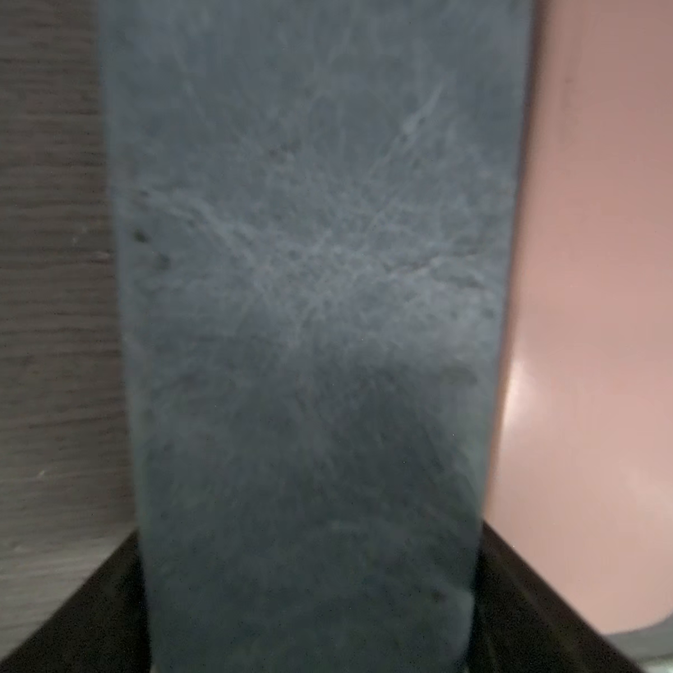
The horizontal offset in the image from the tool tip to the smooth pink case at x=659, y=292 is 3.0 in right.
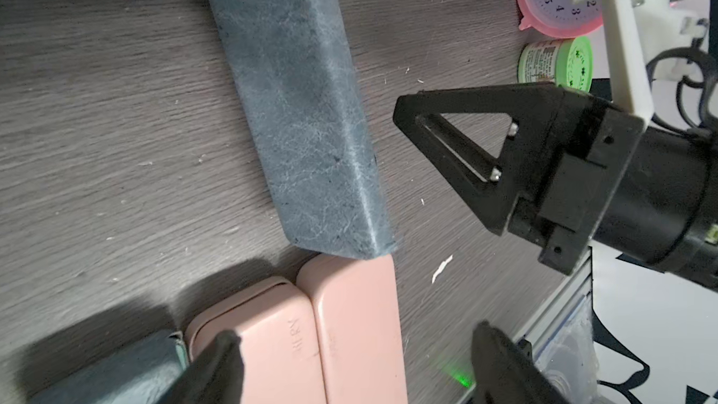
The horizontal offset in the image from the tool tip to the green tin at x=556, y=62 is 8.4 in right.
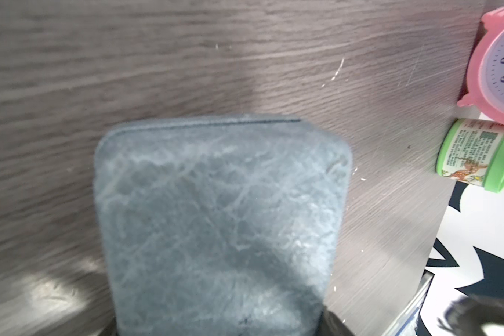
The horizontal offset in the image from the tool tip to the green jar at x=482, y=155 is 10.5 in right.
